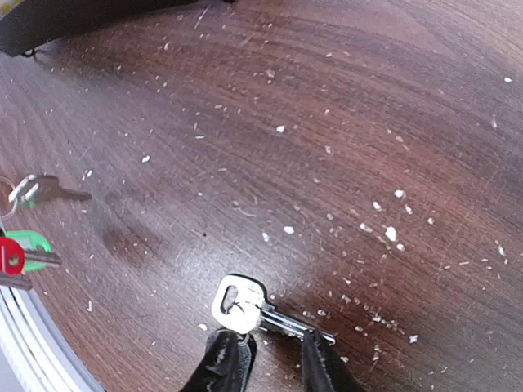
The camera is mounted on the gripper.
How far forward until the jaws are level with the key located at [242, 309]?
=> 0.020 m
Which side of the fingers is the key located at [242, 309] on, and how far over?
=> 0.011 m to the left
